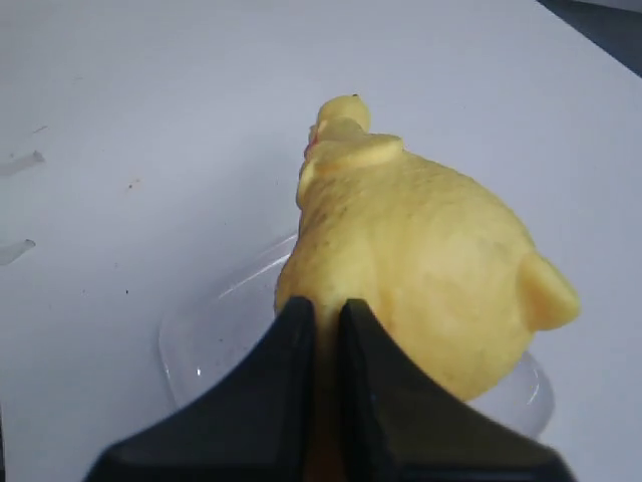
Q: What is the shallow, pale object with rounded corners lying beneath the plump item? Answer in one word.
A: Plate
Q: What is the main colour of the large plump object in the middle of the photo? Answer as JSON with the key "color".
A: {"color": "yellow"}
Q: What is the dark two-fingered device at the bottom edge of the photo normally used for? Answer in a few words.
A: Grasping and picking up objects
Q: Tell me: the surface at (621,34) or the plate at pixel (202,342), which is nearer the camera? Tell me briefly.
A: Looks like the plate at pixel (202,342).
